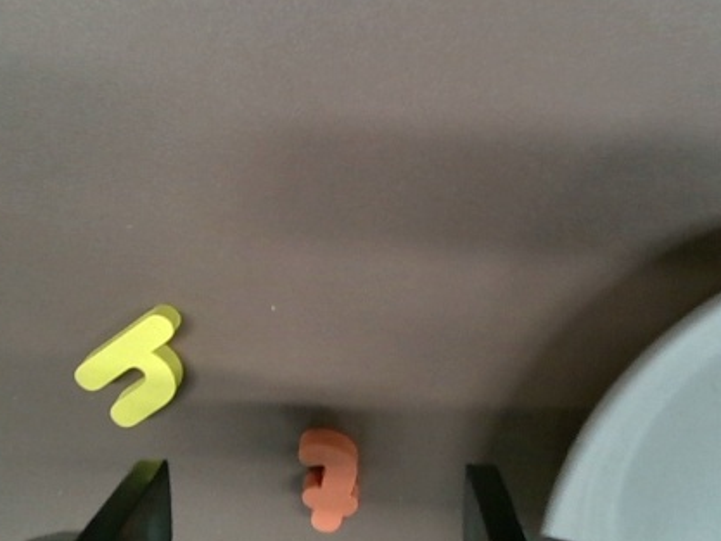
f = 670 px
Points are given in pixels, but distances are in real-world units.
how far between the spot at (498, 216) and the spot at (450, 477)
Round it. 8 cm
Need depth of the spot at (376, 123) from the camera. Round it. 17 cm
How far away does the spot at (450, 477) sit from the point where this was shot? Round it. 20 cm
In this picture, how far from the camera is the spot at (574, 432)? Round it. 20 cm
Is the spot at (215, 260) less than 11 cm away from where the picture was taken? no
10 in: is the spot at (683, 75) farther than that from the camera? no
